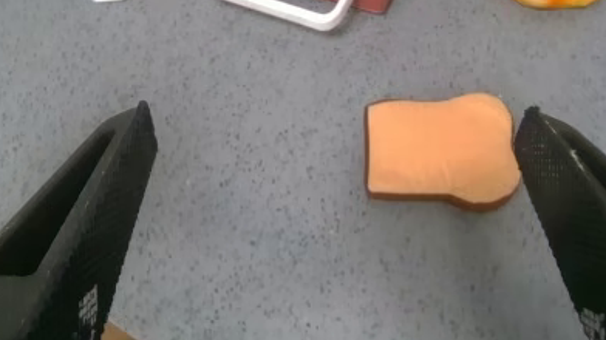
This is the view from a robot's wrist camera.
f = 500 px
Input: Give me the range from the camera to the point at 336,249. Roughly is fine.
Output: 16 inches
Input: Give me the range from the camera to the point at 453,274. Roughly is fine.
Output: 15 inches
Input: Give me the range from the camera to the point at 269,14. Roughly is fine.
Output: 18 inches
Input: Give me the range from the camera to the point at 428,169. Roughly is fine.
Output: 15 inches
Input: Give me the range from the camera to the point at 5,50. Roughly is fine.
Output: 21 inches
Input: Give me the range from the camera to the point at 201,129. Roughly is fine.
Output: 18 inches
